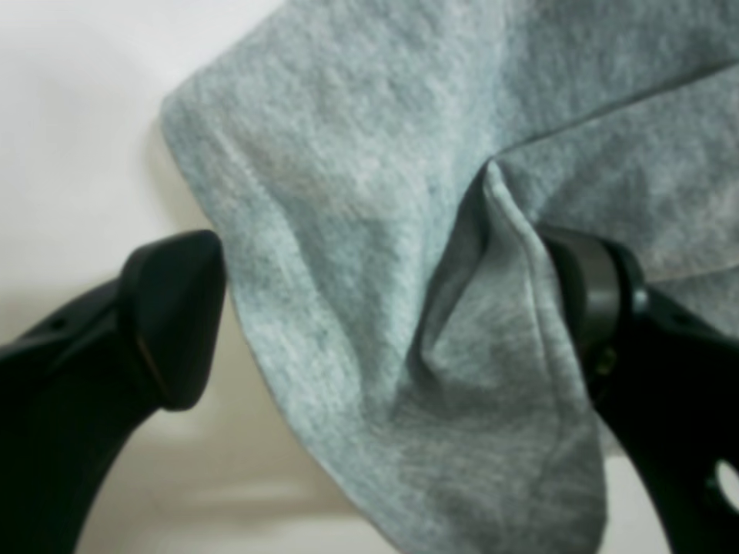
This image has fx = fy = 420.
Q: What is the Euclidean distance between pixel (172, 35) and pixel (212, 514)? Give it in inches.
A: They're about 7.3 inches apart.
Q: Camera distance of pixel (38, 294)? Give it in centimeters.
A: Approximately 17.1 centimeters.
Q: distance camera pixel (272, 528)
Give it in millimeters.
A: About 175 millimeters.
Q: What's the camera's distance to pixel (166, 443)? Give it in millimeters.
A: About 177 millimeters.
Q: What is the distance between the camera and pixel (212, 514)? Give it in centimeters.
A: That's 18.1 centimeters.
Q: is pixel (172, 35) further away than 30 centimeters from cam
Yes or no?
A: no
